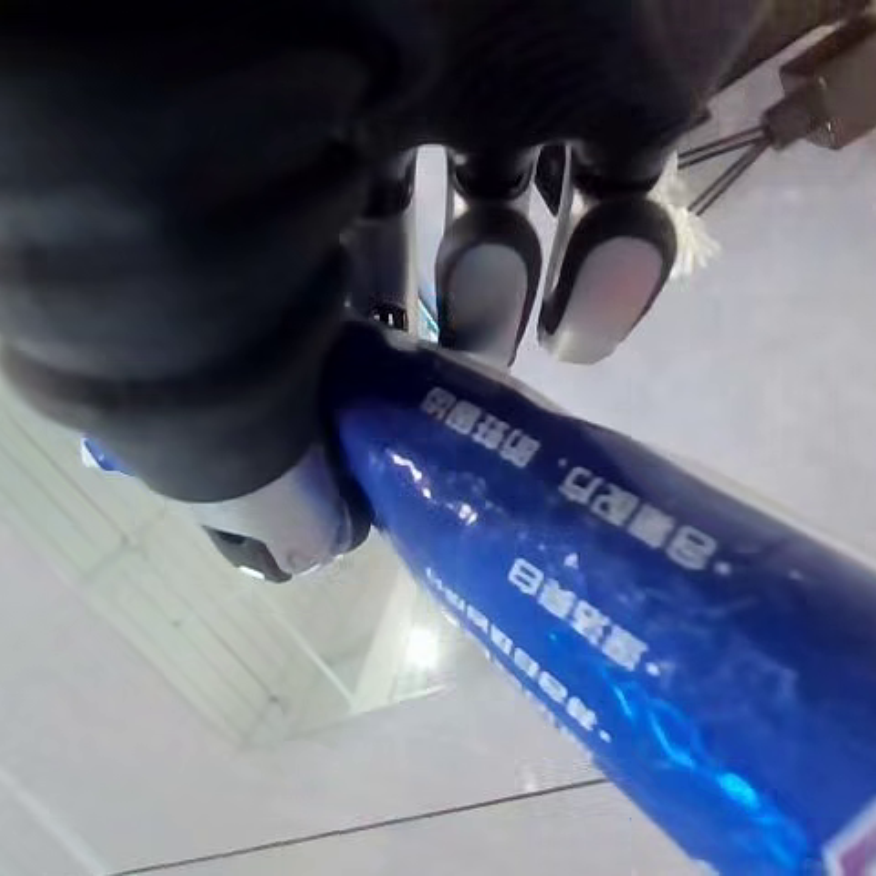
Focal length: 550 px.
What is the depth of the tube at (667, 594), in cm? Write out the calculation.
Physical size ≈ 3.6 cm
Opposite edges: (588, 748), (720, 492)
Apparent size = √((720 - 588)² + (748 - 492)²) = 288 px
Distance = focal length · physical size / apparent size = 550 · 3.6 / 288 = 6.9 cm
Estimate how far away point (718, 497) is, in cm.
6.5
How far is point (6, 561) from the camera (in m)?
0.76
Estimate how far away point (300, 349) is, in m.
0.07
